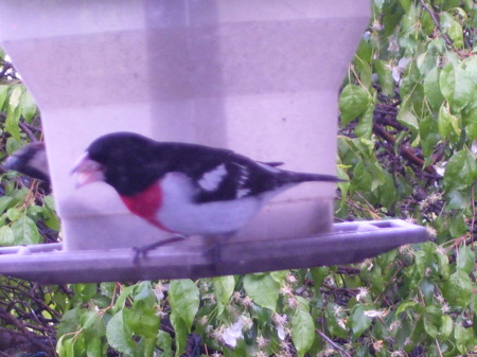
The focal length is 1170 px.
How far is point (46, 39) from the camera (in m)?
0.840
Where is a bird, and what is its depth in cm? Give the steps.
Location: (186, 182)
Edge pixels: (73, 167), (340, 180)
Size in the image = sqrt((340 - 73)^2 + (180 - 167)^2) = 267 px
Actual size: about 18.5 cm
Distance = focal length * actual size / size in the image = 1170 * 18.5 / 267 = 81.1 cm
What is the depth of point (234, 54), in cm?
82.3
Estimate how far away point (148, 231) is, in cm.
85.3
